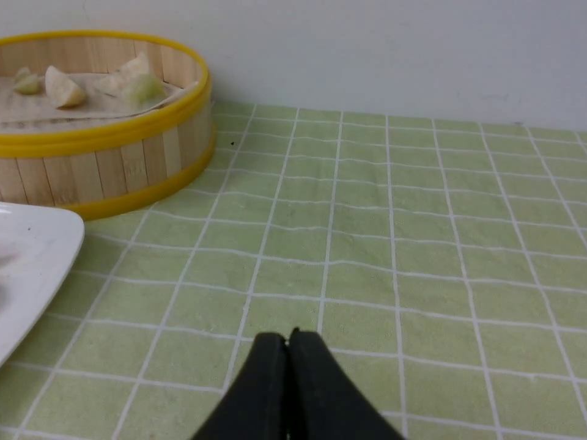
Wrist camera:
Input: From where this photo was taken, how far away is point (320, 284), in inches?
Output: About 14.6 inches
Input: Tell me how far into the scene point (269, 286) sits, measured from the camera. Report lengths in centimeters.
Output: About 36.3 centimeters
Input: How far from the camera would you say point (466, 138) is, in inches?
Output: About 22.3 inches
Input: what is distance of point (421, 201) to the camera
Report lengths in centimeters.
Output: About 46.8 centimeters
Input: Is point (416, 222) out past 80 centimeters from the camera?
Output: Nope
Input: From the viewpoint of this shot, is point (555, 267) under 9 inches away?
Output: Nope
